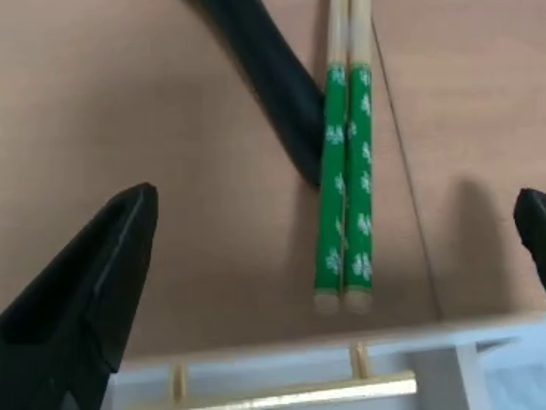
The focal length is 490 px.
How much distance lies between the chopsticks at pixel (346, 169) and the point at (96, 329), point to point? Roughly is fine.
~87 millimeters

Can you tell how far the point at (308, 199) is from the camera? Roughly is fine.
Looks like 151 millimeters.

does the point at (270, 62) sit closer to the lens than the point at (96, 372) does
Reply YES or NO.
NO

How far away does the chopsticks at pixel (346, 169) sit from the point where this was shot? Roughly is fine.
I'd estimate 145 millimeters.

